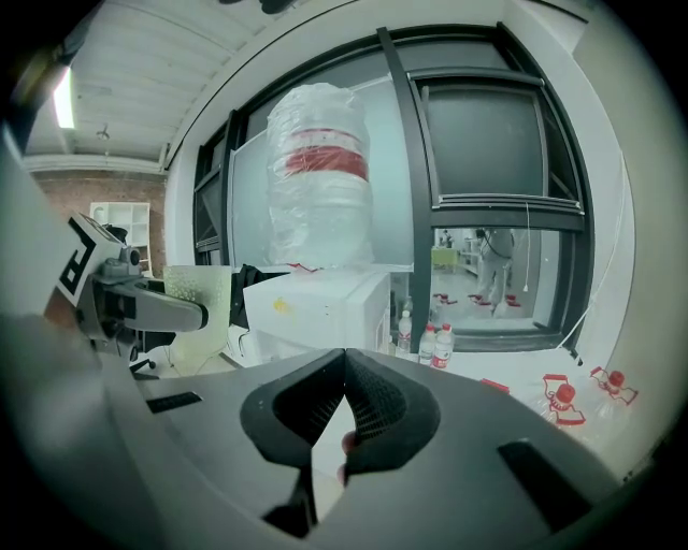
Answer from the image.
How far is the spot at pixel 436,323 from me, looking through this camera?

91.1 centimeters

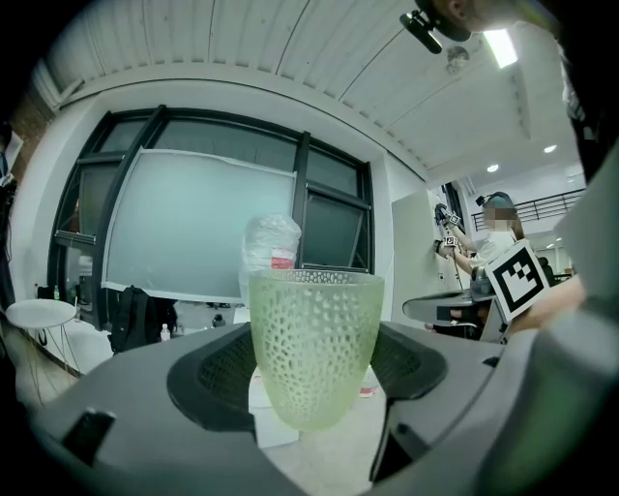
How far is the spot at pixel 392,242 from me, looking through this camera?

137.0 centimeters

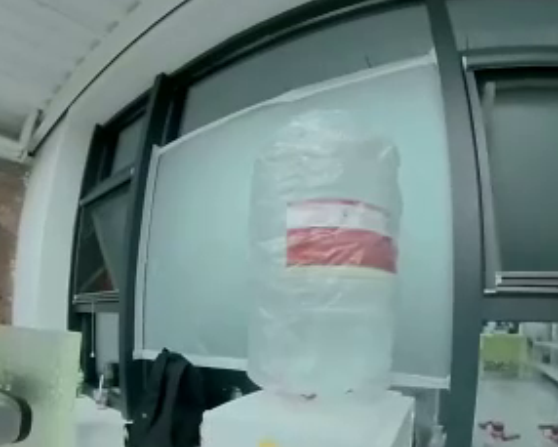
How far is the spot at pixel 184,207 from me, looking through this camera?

160.9 centimeters

